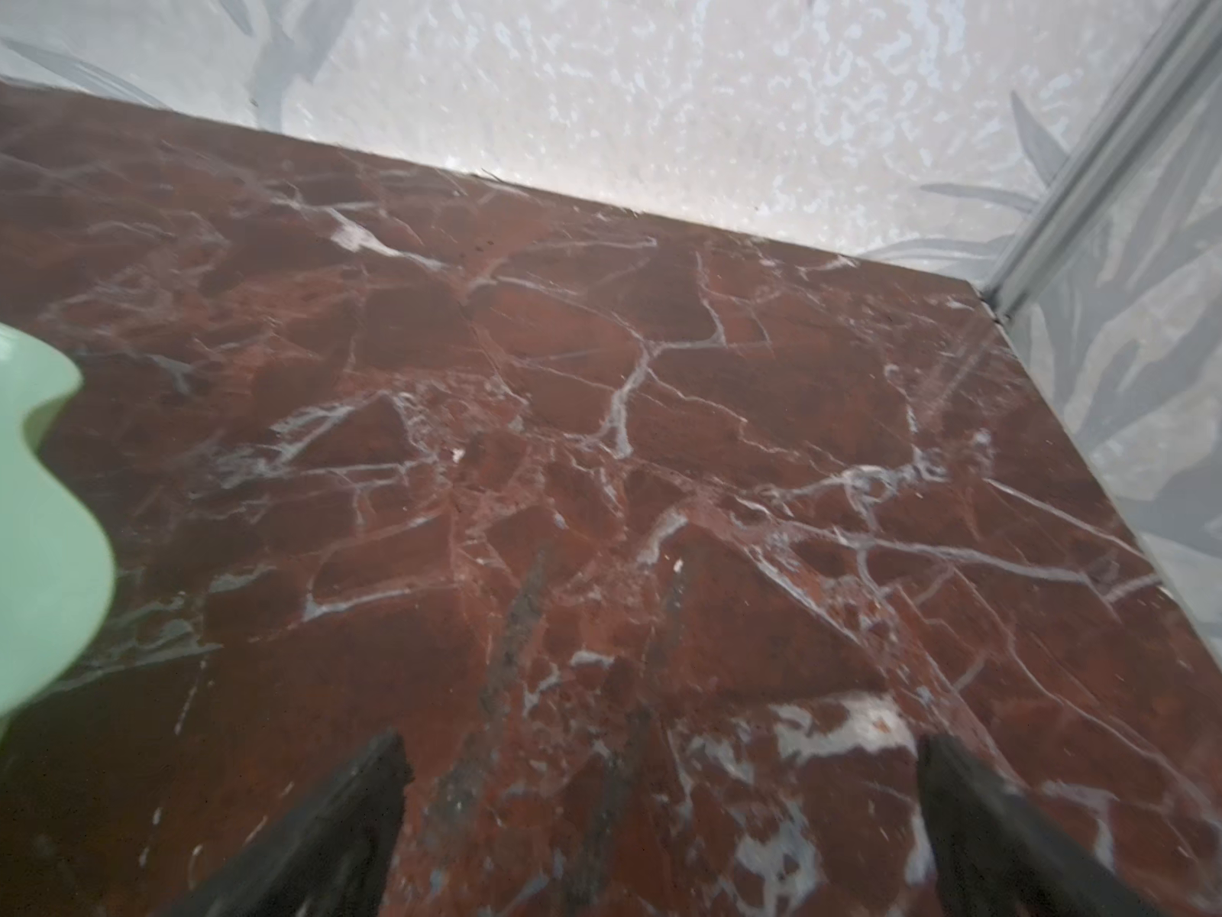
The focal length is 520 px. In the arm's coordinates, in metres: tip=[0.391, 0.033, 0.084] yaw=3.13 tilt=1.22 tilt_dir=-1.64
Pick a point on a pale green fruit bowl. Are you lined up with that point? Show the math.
Pale green fruit bowl: pixel (43, 526)
Where the gripper would land, going straight down: (603, 837)
Gap right in the picture ≈ -0.128 m
Gap up in the picture ≈ 0.039 m
Picture right, in the arm's axes = (cos(yaw), sin(yaw)) = (cos(3.13), sin(3.13)) = (-1.000, 0.012)
Picture up, in the arm's axes = (-sin(yaw), cos(yaw)) = (-0.012, -1.000)
Move = gap right × picture right + gap up × picture up = -0.128 × (-1.000, 0.012) + 0.039 × (-0.012, -1.000) = (0.128, -0.041) m
Goal = tip + move = (0.391, 0.033) + (0.128, -0.041) = (0.519, -0.008) m
Length of the move = √(0.128² + (-0.041)²) = 0.134 m
Lined up (within 0.02 m)? 0.134 ≥ 0.02, so no
